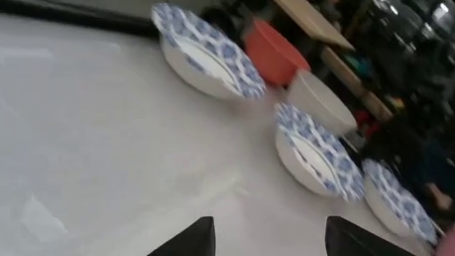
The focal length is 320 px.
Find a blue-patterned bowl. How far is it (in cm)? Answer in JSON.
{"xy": [399, 218], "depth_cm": 53.8}
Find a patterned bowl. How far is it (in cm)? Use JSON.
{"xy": [309, 140], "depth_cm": 56.0}
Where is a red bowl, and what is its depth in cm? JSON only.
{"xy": [279, 60], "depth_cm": 61.0}
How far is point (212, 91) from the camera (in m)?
0.423
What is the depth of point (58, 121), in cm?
24.4
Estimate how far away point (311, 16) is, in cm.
214.0
